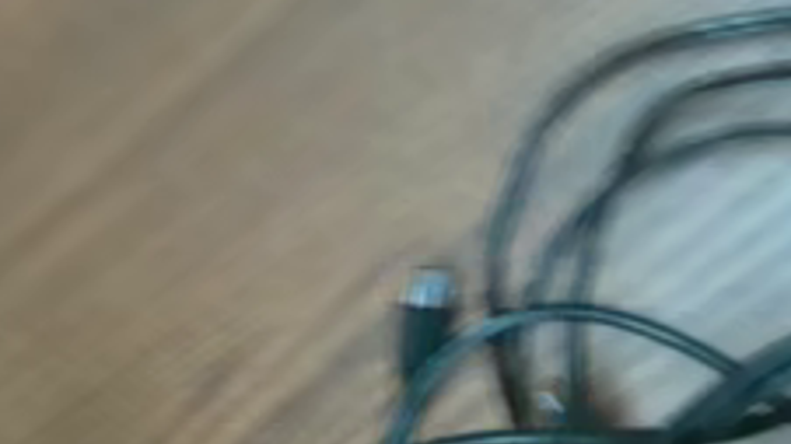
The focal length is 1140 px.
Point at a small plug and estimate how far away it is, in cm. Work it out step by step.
Pixel: (428, 291)
Edges: (427, 267), (427, 358)
Size in pixels = 358 − 267 = 91 px
True size ≈ 3.0 cm
Depth = focal length × true size ÷ size in pixels = 1140 × 3.0 ÷ 91 = 37.6 cm
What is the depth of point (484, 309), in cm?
36.1
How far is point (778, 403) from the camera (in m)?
0.319
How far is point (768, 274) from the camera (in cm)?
32.3
